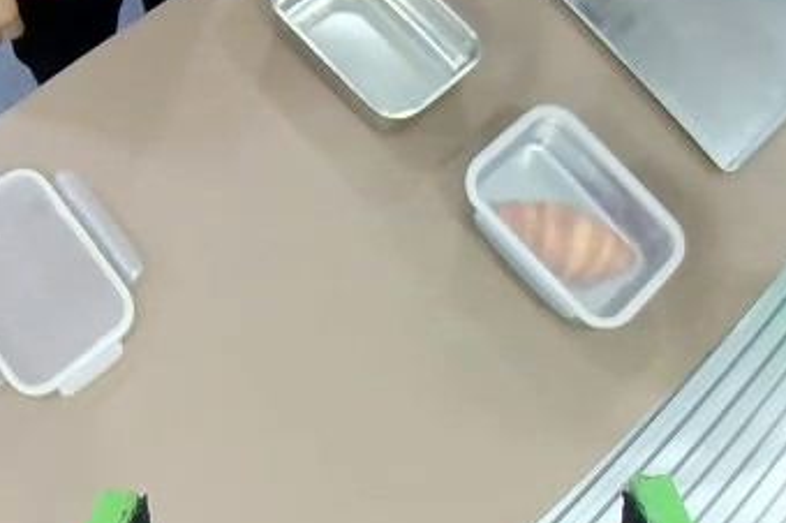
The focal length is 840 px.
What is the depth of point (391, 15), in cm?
79.5
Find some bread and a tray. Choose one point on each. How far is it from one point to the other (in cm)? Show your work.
Bread: pixel (565, 237), depth ≈ 74.3 cm
Tray: pixel (391, 42), depth ≈ 79.4 cm
Difference in the image plane ≈ 24.7 cm
Depth difference = 79.4 − 74.3 = 5.1 cm
Distance = √(difference in the image plane² + depth difference²) = √(24.7² + 5.1²) = 25.2 cm
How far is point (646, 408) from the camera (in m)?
0.74
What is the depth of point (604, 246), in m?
0.74
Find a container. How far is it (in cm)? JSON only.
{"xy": [544, 158], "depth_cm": 78.4}
